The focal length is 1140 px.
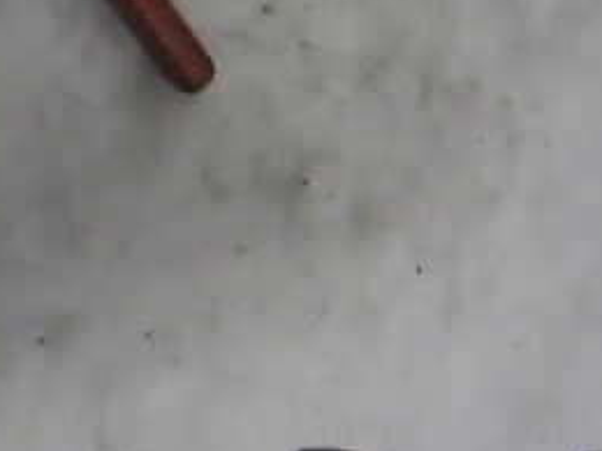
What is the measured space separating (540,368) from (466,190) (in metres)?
0.07

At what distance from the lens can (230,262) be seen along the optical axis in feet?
0.84

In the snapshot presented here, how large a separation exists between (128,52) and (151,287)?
49 mm

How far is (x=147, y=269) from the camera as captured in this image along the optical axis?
244 mm

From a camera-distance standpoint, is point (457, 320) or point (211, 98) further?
point (457, 320)

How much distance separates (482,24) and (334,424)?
10.8 centimetres

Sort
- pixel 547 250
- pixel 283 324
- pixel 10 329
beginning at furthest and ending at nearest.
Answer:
pixel 547 250 > pixel 283 324 > pixel 10 329

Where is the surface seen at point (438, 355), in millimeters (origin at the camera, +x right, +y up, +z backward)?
(36, -34, -301)

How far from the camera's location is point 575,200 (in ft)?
1.06

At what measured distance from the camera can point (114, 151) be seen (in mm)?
235

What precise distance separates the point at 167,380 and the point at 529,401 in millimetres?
121

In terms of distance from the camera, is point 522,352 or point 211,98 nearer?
point 211,98

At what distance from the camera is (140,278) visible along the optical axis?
24.3 centimetres

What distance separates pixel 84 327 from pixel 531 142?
0.13 m

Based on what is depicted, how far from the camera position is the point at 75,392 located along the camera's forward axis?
0.785 feet

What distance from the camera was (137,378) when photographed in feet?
0.81

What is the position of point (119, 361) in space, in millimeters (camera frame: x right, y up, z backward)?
(-37, -28, -244)

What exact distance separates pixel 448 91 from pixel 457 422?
0.09m

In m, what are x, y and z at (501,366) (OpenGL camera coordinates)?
(0.056, -0.040, -0.317)

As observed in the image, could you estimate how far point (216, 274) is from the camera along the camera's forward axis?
0.25 meters

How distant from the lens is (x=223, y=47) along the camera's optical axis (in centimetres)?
24.5

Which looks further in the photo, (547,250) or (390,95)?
(547,250)

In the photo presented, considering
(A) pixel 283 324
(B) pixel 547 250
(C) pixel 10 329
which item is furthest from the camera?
(B) pixel 547 250
